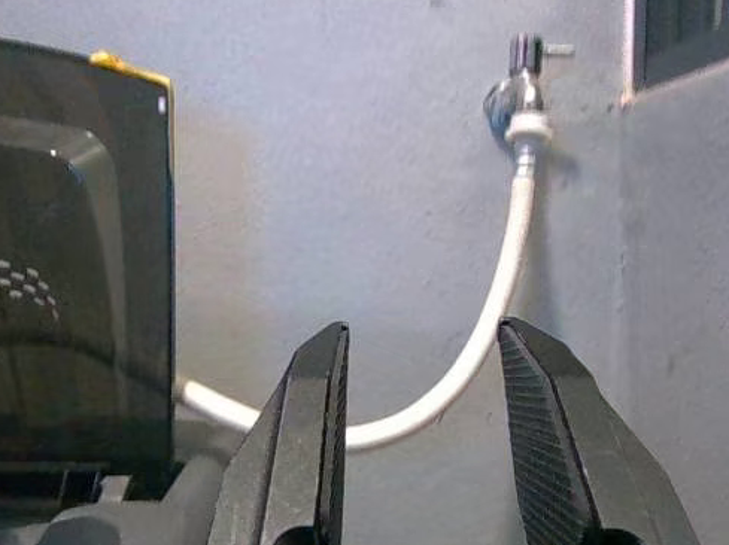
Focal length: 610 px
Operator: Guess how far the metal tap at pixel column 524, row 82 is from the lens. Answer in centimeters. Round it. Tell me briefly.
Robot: 52 cm from the camera.
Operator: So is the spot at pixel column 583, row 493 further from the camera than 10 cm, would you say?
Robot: no
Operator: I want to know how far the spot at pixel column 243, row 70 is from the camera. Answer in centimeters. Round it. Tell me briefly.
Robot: Maybe 55 cm.
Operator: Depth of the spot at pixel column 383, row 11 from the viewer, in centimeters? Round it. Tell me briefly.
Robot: 55 cm, roughly.
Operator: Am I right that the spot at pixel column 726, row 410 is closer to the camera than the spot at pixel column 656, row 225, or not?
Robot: yes
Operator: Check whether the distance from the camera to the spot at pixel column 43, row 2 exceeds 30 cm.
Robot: yes
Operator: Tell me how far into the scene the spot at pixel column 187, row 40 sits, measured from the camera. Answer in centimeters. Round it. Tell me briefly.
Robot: Somewhere near 55 cm.
